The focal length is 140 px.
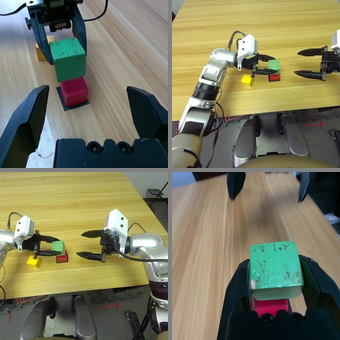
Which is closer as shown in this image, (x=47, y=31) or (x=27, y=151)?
(x=27, y=151)

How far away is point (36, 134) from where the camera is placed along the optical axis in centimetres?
9.0

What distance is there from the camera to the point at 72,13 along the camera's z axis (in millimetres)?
205

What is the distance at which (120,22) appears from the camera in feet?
1.381

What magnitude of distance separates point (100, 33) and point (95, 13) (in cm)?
9.0

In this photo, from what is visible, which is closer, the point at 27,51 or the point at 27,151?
the point at 27,151

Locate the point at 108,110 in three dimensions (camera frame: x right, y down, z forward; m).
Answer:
(0.044, 0.049, 0.256)

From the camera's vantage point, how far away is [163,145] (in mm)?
85

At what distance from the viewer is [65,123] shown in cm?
23.4

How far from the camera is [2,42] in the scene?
1.043 ft

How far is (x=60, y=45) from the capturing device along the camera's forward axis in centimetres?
18.1

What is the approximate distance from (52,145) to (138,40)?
1.118 ft

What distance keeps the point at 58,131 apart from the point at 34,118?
15.1 cm

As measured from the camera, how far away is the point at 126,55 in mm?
349

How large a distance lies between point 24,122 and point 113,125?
0.191m

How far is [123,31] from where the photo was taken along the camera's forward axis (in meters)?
0.399

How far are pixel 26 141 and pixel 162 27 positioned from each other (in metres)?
0.484

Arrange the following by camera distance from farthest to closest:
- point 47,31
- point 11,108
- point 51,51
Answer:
point 47,31, point 11,108, point 51,51

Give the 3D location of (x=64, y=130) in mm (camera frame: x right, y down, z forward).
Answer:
(-33, 76, 227)

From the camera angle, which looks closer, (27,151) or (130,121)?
(27,151)

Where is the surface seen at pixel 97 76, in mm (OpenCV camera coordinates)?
(29, -16, 301)

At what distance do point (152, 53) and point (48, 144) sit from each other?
0.326 m

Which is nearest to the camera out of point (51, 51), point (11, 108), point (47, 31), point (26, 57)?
point (51, 51)
